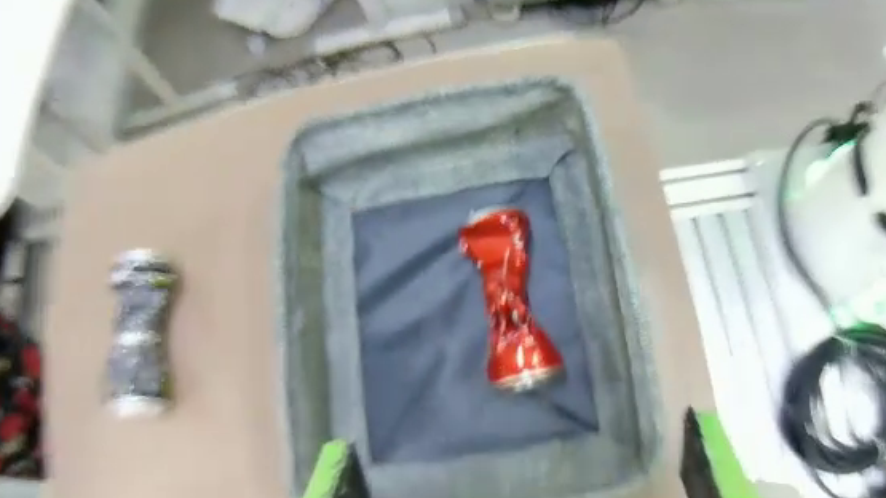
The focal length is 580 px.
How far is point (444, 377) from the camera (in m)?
0.405
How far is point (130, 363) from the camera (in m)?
0.386
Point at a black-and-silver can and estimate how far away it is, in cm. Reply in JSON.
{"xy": [141, 331], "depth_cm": 40.2}
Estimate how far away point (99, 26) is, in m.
1.162
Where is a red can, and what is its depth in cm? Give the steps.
Pixel: (503, 296)
Edge pixels: (490, 210), (529, 387)
Span in pixels = sqrt((529 - 490)^2 + (387 - 210)^2) = 181 px
Real span: about 12.1 cm
Distance from the camera = focal length * real span / span in pixels = 580 * 12.1 / 181 = 38.8 cm
